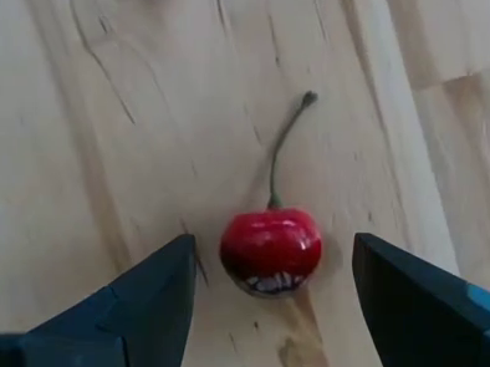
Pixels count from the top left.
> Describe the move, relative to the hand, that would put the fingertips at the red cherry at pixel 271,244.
Left by 0.002m, up by 0.009m, back by 0.013m.
